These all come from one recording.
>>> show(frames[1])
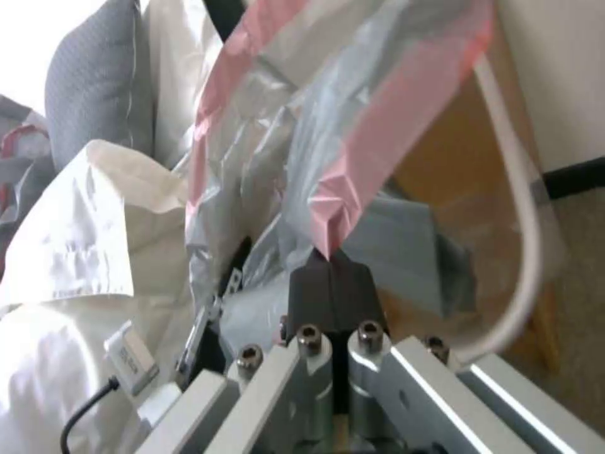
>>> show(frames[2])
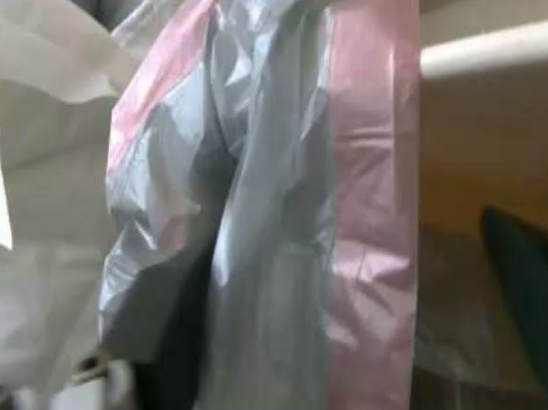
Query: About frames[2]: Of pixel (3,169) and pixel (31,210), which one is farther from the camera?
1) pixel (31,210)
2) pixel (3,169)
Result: 1) pixel (31,210)
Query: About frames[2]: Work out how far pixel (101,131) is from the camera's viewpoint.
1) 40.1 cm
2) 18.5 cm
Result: 1) 40.1 cm
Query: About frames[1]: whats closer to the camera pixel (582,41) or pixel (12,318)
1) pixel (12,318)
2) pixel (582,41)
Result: 1) pixel (12,318)
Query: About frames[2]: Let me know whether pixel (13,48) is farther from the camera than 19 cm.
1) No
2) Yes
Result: 2) Yes
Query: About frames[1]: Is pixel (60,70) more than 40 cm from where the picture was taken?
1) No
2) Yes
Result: 2) Yes
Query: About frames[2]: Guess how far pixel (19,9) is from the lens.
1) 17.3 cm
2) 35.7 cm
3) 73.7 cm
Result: 2) 35.7 cm
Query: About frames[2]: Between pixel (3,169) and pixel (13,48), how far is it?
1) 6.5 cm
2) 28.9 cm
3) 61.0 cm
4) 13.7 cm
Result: 1) 6.5 cm
